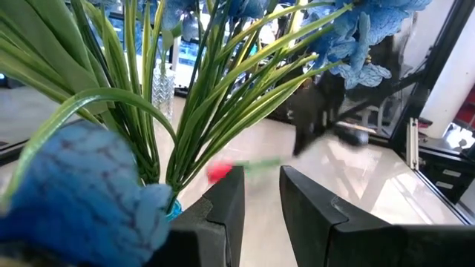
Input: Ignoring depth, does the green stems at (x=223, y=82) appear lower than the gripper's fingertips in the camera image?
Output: no
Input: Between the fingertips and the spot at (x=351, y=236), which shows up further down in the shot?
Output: the spot at (x=351, y=236)
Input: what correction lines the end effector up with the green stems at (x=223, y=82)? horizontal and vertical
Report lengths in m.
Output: left: 0.019 and up: 0.039
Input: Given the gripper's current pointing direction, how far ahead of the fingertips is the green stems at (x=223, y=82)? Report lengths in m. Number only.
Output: 0.031
